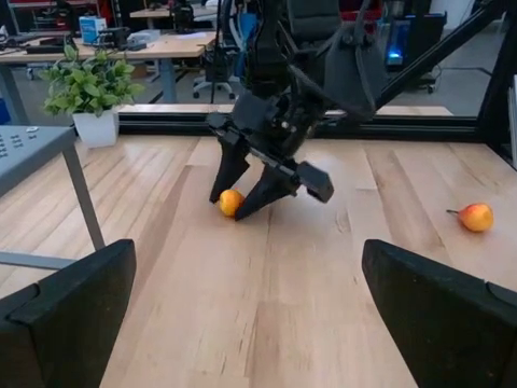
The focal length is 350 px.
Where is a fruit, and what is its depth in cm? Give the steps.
Position in the image: (474, 216)
Endpoints: (468, 205), (475, 231)
Size in pixels = √((475 − 468)² + (231 − 205)²) = 27 px
Physical size ≈ 2.9 cm
Distance from the camera = focal length × physical size / size in pixels = 350 × 2.9 / 27 = 37.6 cm
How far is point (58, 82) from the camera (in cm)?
56.1
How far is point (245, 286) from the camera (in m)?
0.333
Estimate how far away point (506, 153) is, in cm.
52.5
